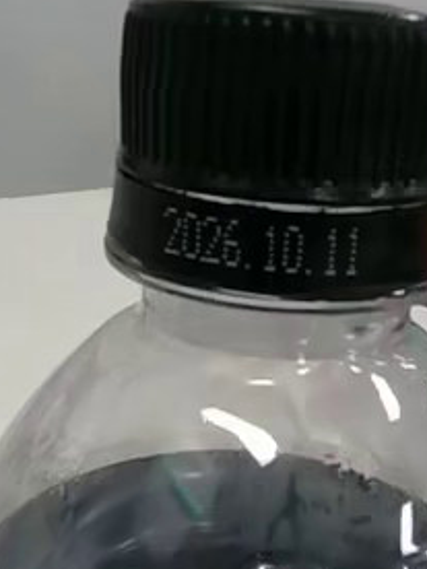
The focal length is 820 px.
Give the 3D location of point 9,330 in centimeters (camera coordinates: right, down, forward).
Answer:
(-11.9, 2.8, 47.7)

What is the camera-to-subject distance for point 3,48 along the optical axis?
50.85 inches

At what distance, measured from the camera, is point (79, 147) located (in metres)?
1.41

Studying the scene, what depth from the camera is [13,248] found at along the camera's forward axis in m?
0.63

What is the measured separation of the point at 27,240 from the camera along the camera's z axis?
2.164 feet

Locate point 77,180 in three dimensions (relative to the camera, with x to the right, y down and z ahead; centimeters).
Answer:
(-23.3, -17.6, 142.0)

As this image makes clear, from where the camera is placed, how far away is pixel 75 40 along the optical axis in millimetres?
1351

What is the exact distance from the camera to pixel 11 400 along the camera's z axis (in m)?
0.39

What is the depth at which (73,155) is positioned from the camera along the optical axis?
1.40 m

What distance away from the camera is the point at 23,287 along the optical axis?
550 mm

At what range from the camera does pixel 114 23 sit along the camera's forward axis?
4.527 feet
